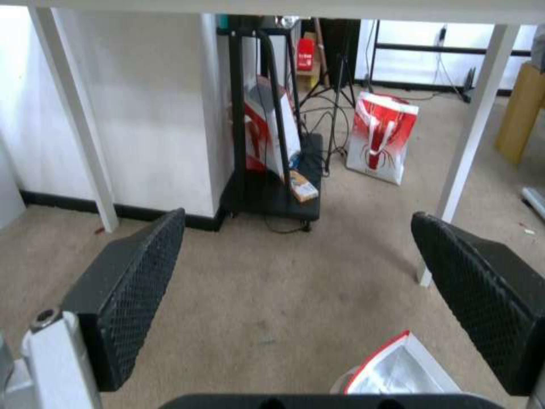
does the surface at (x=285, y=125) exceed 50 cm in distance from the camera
Yes.
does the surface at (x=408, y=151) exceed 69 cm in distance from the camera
Yes.
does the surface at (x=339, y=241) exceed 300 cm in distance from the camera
No.
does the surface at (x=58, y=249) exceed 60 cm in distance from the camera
Yes.
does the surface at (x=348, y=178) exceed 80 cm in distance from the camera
Yes.
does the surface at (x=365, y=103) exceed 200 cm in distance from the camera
No.
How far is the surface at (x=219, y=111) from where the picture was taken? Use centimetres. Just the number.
107.7
